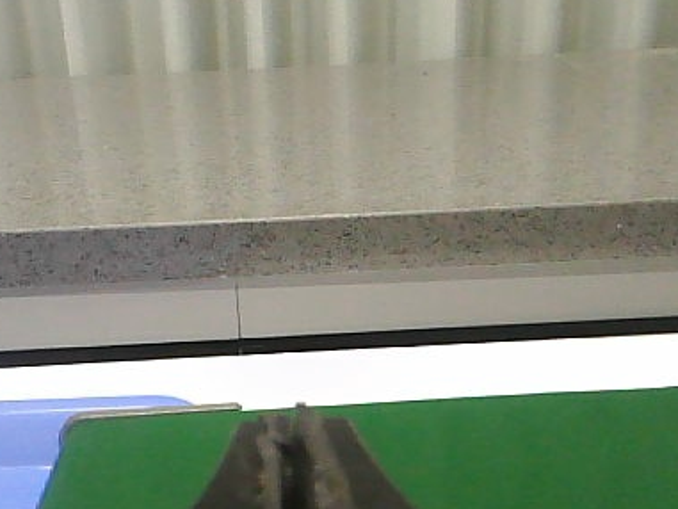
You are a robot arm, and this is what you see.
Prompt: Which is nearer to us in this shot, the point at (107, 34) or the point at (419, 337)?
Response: The nearer one is the point at (419, 337).

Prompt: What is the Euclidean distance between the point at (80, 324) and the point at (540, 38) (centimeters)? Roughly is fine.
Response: My estimate is 68 centimetres.

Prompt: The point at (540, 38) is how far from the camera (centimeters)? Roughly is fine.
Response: The camera is 103 centimetres from the point at (540, 38).

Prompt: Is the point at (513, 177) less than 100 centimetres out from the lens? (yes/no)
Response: Yes

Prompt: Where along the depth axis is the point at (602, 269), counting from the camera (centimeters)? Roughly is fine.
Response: Maybe 58 centimetres.

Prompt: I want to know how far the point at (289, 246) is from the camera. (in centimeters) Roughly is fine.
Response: It's roughly 56 centimetres from the lens.

